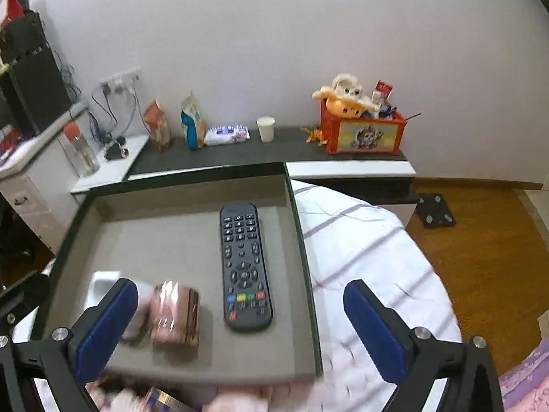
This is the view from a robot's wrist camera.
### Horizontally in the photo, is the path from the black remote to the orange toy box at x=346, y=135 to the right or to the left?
right

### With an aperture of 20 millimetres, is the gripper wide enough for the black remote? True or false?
false

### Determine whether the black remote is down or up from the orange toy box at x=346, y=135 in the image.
down

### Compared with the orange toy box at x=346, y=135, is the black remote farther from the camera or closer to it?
closer

